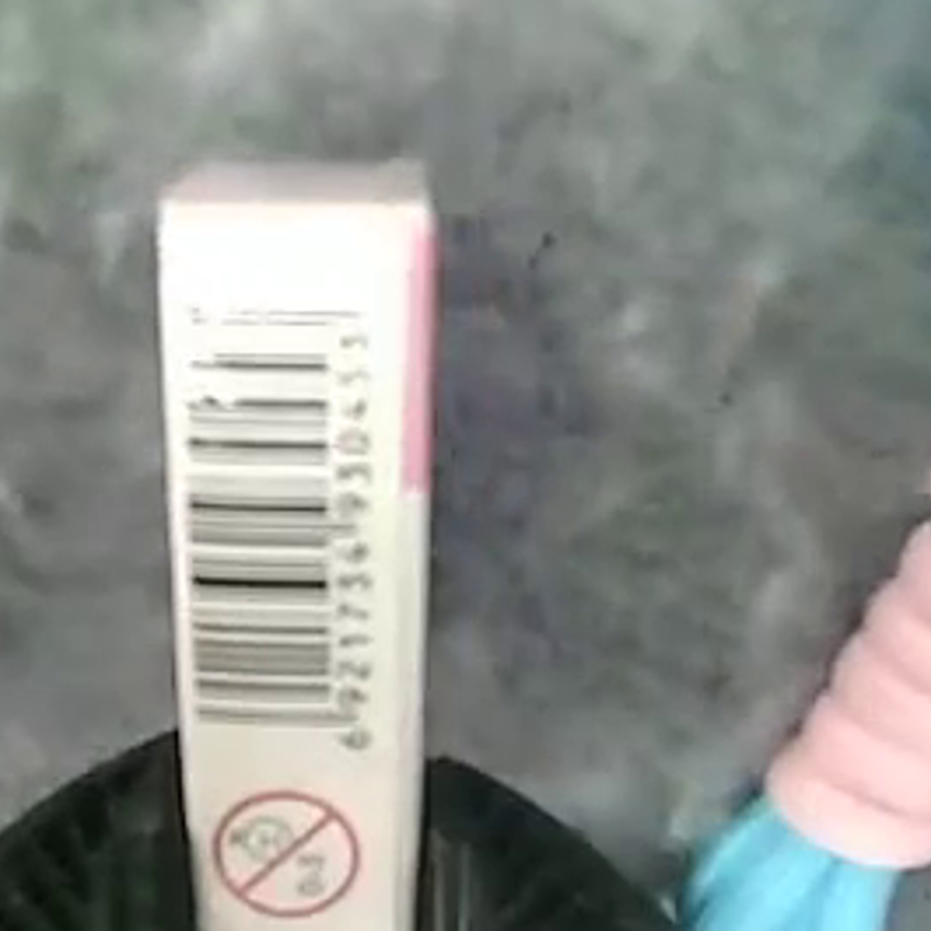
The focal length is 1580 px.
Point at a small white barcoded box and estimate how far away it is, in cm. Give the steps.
Position in the image: (292, 446)
Endpoints: (173, 598), (428, 598)
Size in the image = 428 - 173 = 255 px
Physical size ≈ 1.8 cm
Depth = focal length × physical size / size in the image = 1580 × 1.8 / 255 = 11.2 cm
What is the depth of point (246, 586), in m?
0.111
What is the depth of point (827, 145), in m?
0.121
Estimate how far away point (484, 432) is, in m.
0.133
